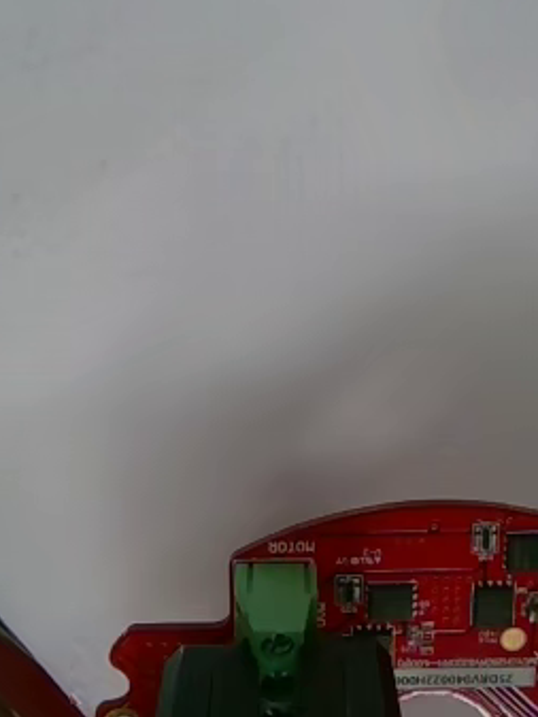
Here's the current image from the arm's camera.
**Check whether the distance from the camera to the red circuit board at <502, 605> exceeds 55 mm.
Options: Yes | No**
Yes

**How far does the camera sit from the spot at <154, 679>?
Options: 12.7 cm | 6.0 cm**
12.7 cm

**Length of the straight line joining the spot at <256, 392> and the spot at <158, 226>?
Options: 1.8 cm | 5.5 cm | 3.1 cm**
3.1 cm

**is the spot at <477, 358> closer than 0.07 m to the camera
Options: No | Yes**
No

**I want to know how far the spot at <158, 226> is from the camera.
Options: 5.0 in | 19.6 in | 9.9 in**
5.0 in

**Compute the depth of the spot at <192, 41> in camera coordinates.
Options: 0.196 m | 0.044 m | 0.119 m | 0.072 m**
0.119 m

